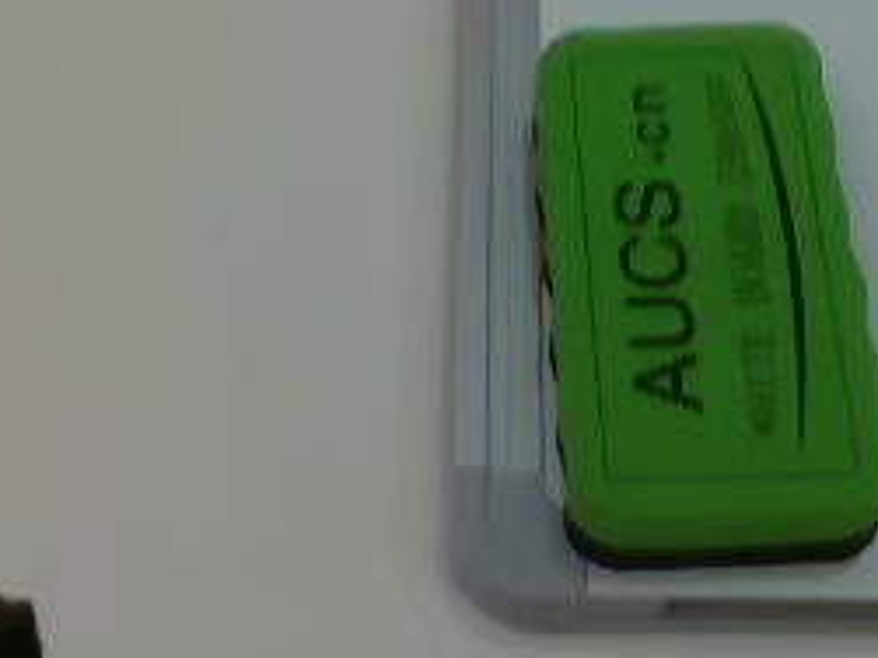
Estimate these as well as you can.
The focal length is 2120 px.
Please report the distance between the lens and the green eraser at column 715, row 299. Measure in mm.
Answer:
Roughly 396 millimetres.
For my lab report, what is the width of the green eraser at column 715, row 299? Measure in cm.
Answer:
I'd estimate 5.9 centimetres.
